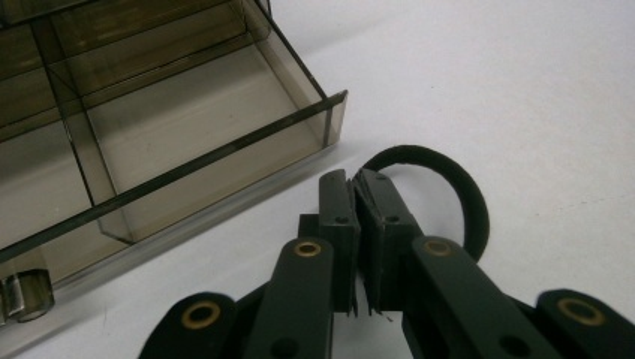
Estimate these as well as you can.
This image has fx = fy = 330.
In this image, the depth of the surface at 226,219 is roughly 4 in.
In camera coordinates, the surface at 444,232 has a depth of 4 in.
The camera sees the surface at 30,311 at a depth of 3 in.
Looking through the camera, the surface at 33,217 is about 4 in away.
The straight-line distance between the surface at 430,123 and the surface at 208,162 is 3 in.
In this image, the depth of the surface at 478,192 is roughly 4 in.
